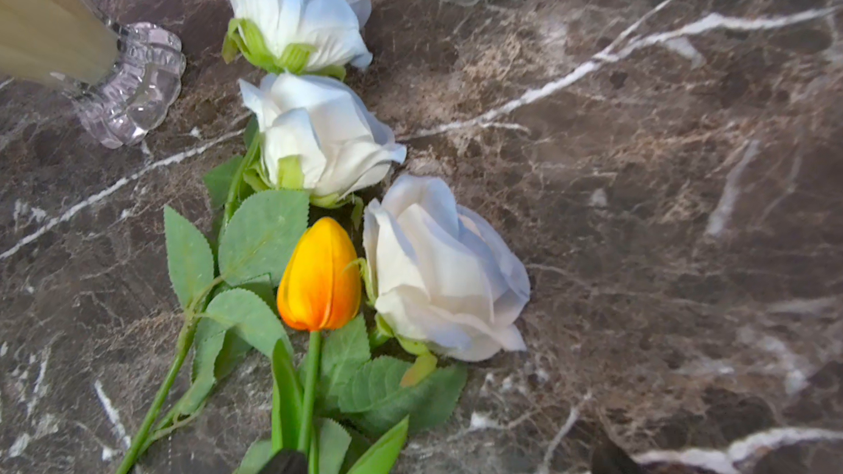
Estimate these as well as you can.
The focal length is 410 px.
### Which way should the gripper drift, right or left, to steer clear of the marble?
left

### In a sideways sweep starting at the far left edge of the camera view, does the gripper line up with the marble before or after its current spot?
after

